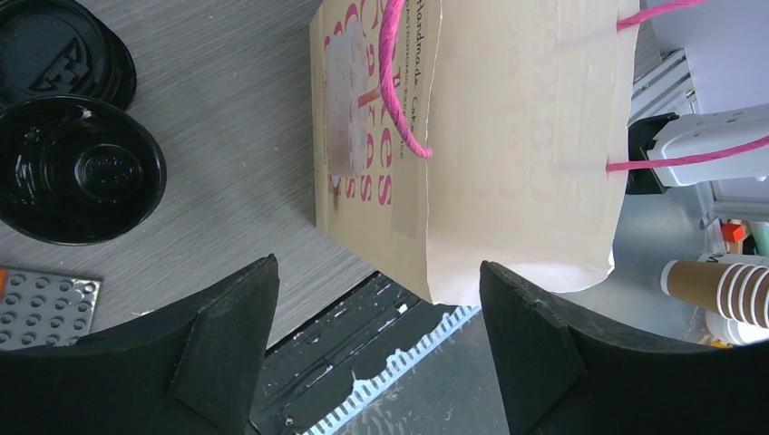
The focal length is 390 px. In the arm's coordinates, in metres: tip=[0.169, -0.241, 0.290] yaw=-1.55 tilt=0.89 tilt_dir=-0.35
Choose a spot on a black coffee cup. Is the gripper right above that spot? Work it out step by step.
Black coffee cup: at (81, 156)
Where the gripper would land: (270, 221)
Offset right in the picture ≈ -0.148 m
Offset up in the picture ≈ 0.057 m
Picture right, in the arm's axes = (cos(yaw), sin(yaw)) = (cos(-1.55), sin(-1.55)) = (0.021, -1.000)
Picture up, in the arm's axes = (-sin(yaw), cos(yaw)) = (1.000, 0.021)
Move = offset right × picture right + offset up × picture up = -0.148 × (0.021, -1.000) + 0.057 × (1.000, 0.021) = (0.054, 0.149) m
Target = tip + move = (0.169, -0.241) + (0.054, 0.149) = (0.223, -0.092) m
Length of the move = √(0.054² + 0.149²) = 0.158 m
Lined up (within 0.02 m)? 0.158 ≥ 0.02, so no
